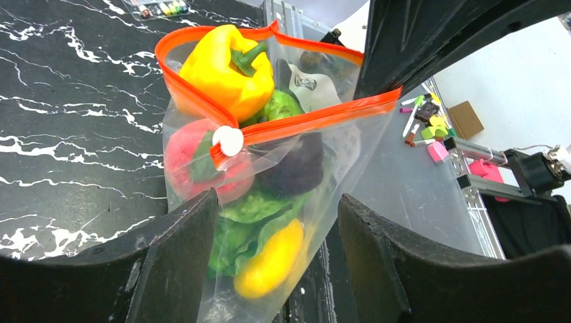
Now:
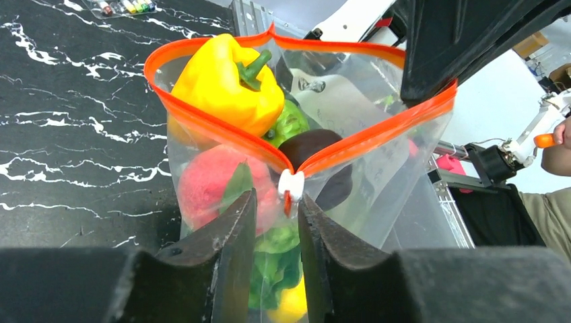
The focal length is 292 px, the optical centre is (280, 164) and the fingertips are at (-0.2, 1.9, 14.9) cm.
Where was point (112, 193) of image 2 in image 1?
[138, 177]
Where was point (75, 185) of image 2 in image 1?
[106, 168]
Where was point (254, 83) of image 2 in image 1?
[247, 69]
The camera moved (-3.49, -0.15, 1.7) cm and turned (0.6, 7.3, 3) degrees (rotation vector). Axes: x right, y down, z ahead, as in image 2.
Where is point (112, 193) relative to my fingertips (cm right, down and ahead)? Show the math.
In image 1: (138, 177)
Lens distortion: small
Corrected for the turn = (138, 177) rotated by (-0.6, -7.3, -3) degrees = (90, 190)
Parallax in x = 90 - 112 = -22 px
Pixels from centre = 90 - 280 = -190 px
Depth = (focal length · move right - pixels from centre · move ahead) / parallax = (292 · (-3.49) - (-190) · 1.7) / (-22) = (-1019.08 - (-323)) / (-22) = -696.08 / (-22) = 31.6 cm
Right of the camera ≈ -18.3 cm
Down from the camera ≈ 3.2 cm
Offset = (right, down, depth) - fingertips = (-18.3, 3.2, 31.6) - (-0.2, 1.9, 14.9) = (-18.1, 1.3, 16.7) cm
Between the fingers? no
